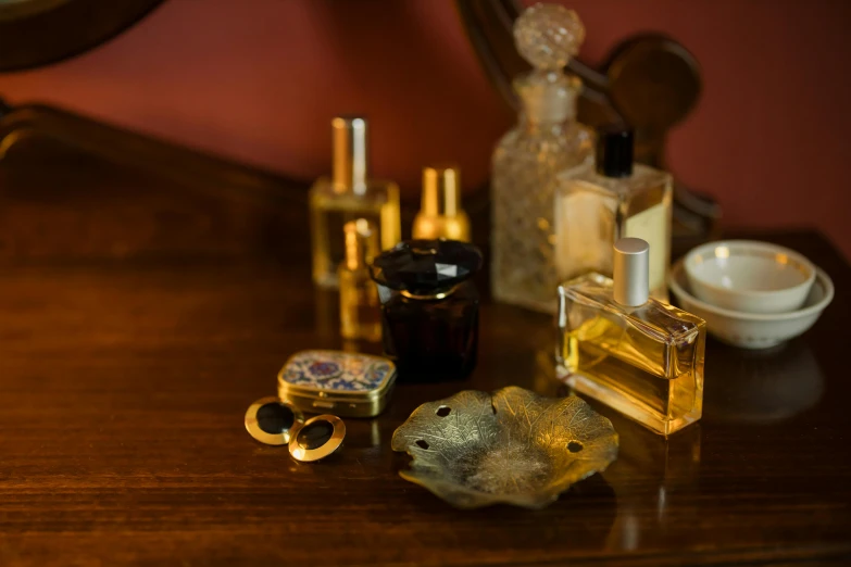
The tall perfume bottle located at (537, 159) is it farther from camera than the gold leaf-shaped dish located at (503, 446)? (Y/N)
Y.
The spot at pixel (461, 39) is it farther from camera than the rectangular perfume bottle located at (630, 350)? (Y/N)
Y.
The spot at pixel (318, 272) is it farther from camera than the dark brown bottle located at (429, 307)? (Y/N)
Y.
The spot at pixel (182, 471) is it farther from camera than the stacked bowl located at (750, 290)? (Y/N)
N.
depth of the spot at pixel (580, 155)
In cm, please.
100.1 cm.
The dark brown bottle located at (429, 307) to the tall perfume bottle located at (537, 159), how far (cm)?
15.0 cm.
